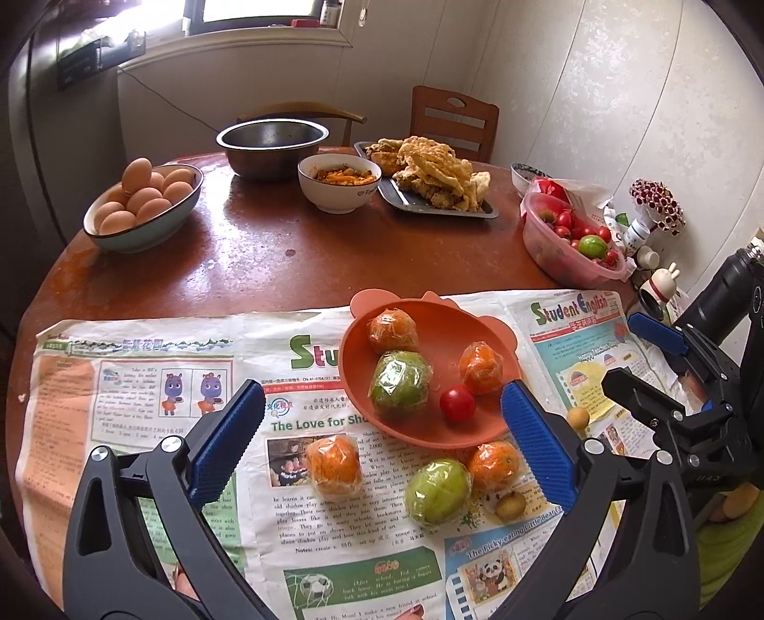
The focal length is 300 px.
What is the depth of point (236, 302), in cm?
26.0
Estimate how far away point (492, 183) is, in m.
0.601
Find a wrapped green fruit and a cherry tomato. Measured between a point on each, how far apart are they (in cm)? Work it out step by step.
Wrapped green fruit: at (437, 491), depth ≈ 15.2 cm
Cherry tomato: at (457, 404), depth ≈ 20.9 cm
Gap across the image ≈ 4.6 cm
Depth gap = 20.9 - 15.2 = 5.7 cm
Total distance = sqrt(gap across the image^2 + depth gap^2) = sqrt(4.6^2 + 5.7^2) = 7.3 cm
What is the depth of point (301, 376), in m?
0.222
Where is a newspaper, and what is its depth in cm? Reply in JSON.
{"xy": [143, 382], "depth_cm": 18.1}
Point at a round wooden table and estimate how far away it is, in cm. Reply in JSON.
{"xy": [287, 258], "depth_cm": 31.4}
